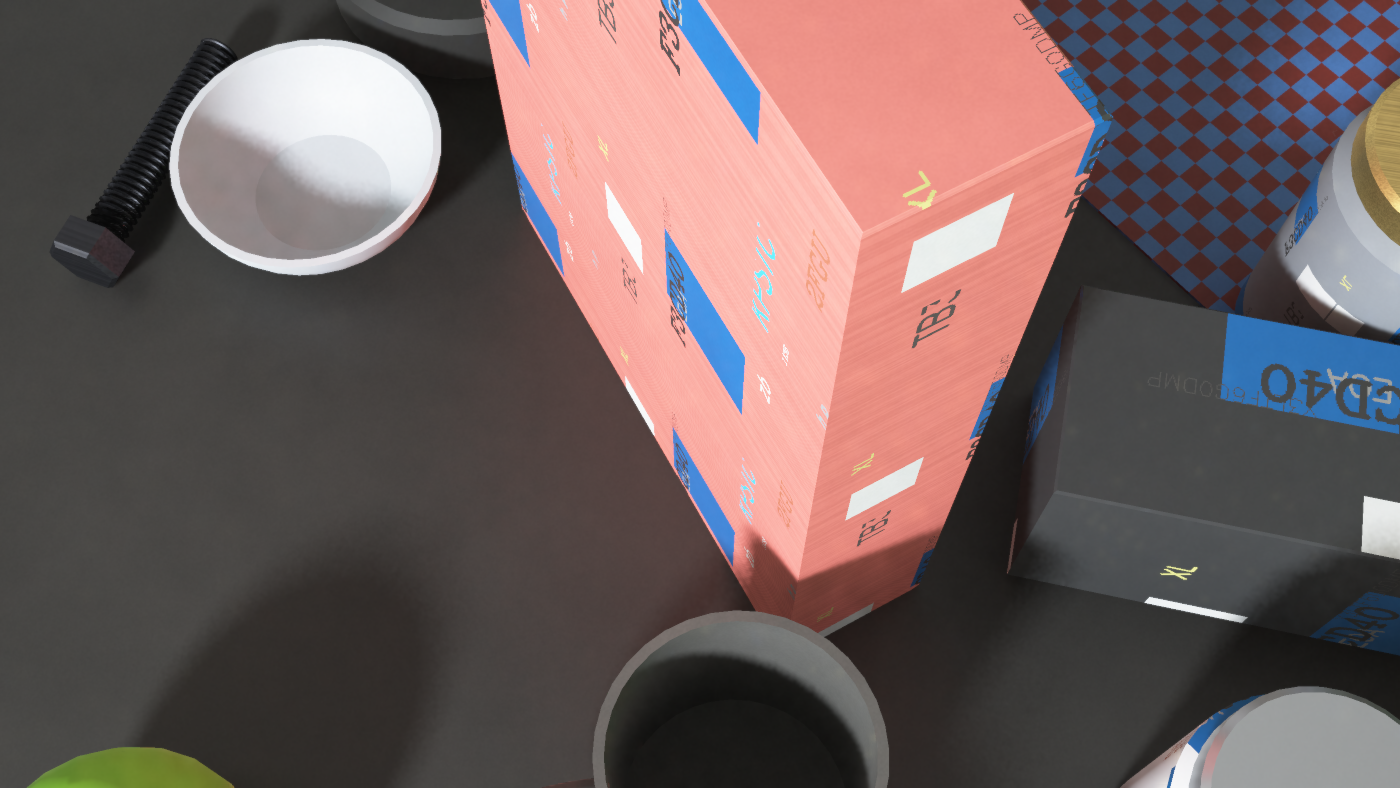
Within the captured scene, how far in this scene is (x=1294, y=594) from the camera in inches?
19.07

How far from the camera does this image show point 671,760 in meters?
0.496

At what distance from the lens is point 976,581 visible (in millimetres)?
525

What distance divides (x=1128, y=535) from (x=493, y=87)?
300mm

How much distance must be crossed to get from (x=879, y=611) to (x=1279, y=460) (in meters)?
0.138

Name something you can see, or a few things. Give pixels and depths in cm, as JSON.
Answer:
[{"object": "bowl", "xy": [306, 156], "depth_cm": 59.1}, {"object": "box", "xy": [802, 250], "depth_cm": 29.8}]

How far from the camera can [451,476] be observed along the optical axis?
0.541m

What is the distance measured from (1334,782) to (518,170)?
329mm

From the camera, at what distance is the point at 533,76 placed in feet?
1.491

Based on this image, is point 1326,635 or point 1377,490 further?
point 1326,635

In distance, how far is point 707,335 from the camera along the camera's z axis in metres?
0.402

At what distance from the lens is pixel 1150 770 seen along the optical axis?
44.1cm

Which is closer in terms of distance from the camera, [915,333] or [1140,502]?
[915,333]

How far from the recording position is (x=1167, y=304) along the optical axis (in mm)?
480

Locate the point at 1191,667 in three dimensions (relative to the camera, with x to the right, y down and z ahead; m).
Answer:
(0.162, 0.090, 0.513)

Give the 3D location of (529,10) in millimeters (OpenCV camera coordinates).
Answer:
(-46, -103, 420)

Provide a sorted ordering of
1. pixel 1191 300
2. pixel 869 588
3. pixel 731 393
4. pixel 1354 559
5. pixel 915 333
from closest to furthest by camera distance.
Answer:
1. pixel 915 333
2. pixel 731 393
3. pixel 1354 559
4. pixel 869 588
5. pixel 1191 300

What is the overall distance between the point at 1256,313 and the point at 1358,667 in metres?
0.122
